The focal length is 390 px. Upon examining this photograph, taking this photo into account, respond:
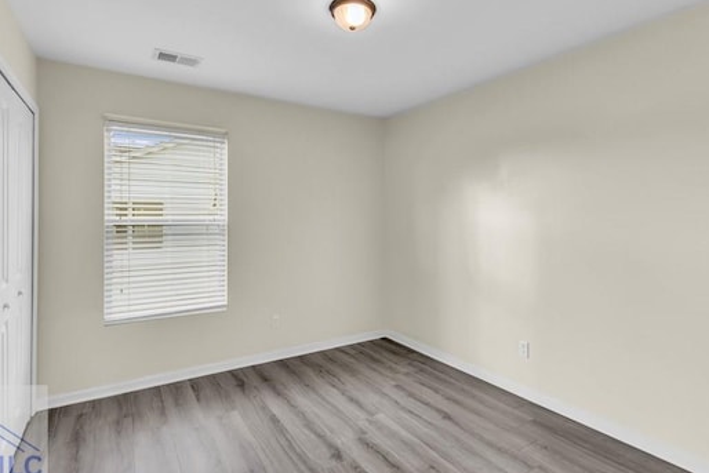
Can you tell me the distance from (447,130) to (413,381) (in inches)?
94.0

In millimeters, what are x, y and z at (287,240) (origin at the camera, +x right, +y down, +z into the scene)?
(-684, 34, 4026)

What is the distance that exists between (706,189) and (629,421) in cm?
151

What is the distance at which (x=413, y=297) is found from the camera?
431 cm

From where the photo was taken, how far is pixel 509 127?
10.4 feet

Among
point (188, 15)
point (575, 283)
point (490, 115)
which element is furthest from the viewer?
point (490, 115)

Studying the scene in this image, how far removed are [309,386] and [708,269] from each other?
2883 mm

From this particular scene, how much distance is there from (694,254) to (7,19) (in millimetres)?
4051

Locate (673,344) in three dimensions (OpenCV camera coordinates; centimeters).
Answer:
(188, 63, 227)

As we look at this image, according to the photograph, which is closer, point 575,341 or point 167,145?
point 575,341

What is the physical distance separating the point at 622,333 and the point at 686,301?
0.42m

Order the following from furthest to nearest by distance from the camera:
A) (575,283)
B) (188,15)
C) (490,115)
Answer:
(490,115) > (575,283) > (188,15)

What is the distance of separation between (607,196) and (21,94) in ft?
12.3

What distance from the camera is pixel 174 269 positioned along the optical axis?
3.46 metres

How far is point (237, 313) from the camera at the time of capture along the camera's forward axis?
377 cm

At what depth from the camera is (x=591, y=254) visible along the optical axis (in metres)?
2.65

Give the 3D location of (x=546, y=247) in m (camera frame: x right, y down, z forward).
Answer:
(1.47, 0.08, 2.92)

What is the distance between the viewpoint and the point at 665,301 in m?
2.29

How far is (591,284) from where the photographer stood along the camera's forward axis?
2654 mm

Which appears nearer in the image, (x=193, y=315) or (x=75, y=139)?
(x=75, y=139)

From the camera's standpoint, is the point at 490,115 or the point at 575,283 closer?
the point at 575,283

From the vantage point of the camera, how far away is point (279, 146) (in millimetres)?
3920

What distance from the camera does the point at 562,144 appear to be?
110 inches
